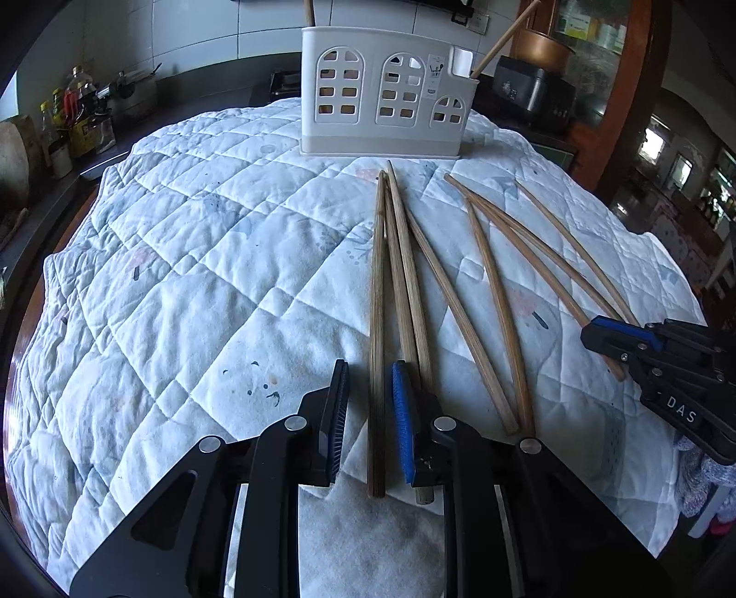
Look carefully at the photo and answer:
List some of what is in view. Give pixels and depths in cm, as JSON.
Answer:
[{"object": "white utensil holder", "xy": [382, 92], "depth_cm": 22.7}, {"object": "quilted cloth", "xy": [184, 285], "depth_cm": 14.8}]

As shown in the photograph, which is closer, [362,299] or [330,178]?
[362,299]

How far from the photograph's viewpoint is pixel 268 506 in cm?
4.6

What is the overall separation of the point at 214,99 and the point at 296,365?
3.074ft

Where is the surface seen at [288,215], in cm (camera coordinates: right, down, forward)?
(-6.2, -6.1, 19.8)

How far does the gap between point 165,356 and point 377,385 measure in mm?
111

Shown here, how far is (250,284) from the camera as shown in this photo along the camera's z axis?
15.5 cm

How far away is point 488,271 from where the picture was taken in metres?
0.179

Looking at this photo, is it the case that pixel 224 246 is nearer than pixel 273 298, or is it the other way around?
pixel 273 298

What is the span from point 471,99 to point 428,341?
287 millimetres

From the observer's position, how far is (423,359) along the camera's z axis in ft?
0.426

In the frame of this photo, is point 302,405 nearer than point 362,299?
Yes

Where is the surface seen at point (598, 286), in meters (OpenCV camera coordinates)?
(0.201, -0.010, 0.193)

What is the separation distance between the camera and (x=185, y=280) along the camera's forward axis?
0.151 m

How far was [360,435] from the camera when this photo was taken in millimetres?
110

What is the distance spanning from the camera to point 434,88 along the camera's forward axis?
0.232 m

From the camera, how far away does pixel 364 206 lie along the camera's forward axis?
0.214 meters

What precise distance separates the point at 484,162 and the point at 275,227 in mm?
282
